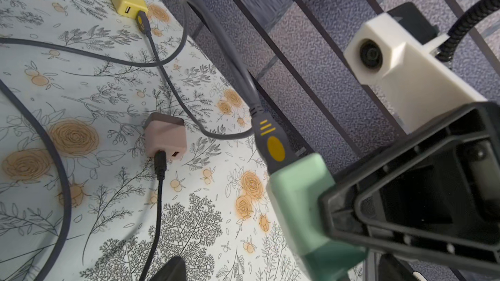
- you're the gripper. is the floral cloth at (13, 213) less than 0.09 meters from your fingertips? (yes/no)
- No
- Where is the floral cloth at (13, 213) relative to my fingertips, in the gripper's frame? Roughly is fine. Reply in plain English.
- In the tool frame, the offset from the fingertips to the floral cloth at (13, 213) is 0.20 meters left, 0.04 meters down and 0.07 meters forward.
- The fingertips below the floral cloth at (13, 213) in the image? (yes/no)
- Yes.
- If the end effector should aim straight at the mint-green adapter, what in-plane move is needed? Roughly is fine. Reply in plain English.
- The sideways and vertical offset from the gripper's axis to the mint-green adapter is 0.01 meters right and 0.02 meters up.
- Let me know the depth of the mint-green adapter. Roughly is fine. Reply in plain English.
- The camera is separated from the mint-green adapter by 0.09 meters.
